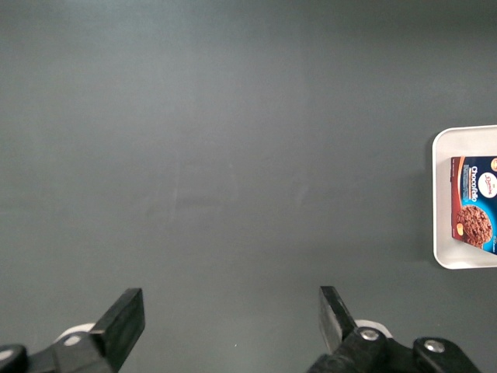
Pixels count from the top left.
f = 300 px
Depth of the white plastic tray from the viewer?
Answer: About 57.8 centimeters.
